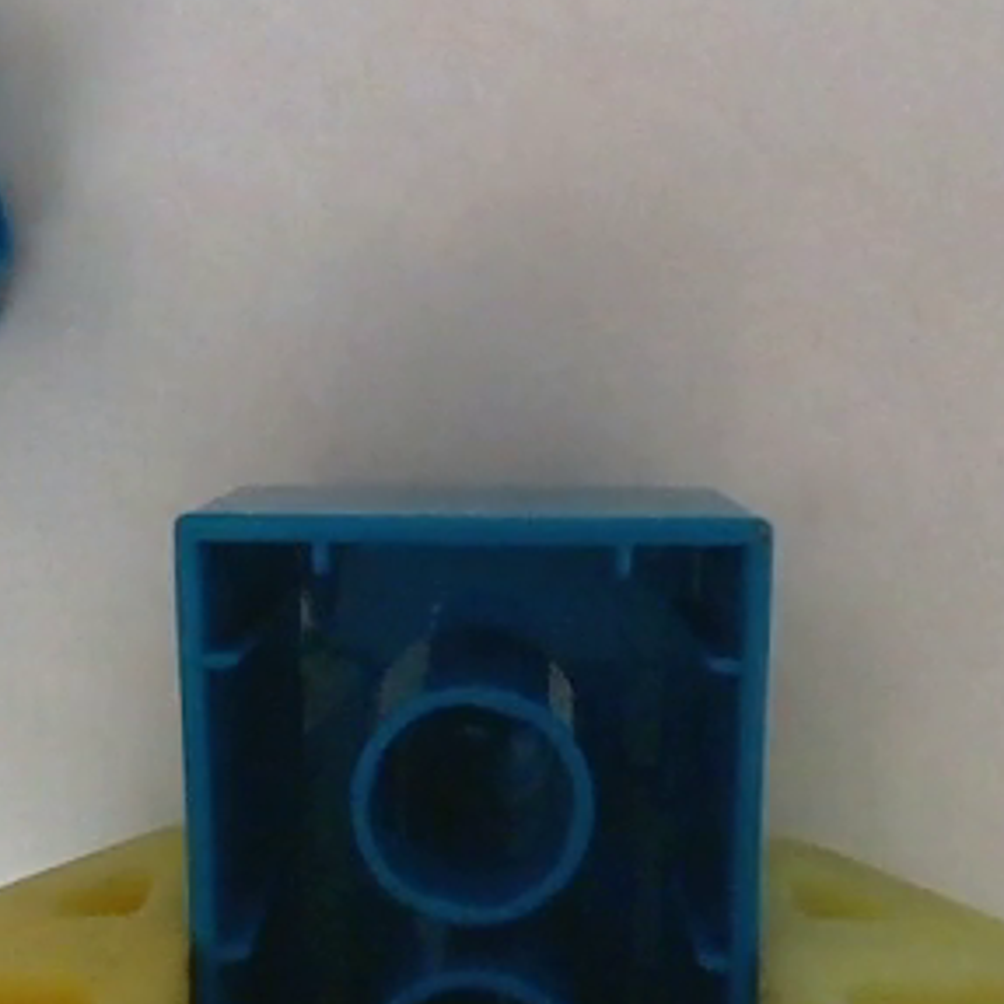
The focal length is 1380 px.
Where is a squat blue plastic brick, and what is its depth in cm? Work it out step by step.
Pixel: (536, 981)
Edges: (190, 871), (757, 871)
Apparent size = 757 - 190 = 567 px
Physical size ≈ 3.0 cm
Distance = focal length · physical size / apparent size = 1380 · 3.0 / 567 = 7.3 cm
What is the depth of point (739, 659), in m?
0.072
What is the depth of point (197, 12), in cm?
10.2
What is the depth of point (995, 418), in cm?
10.0
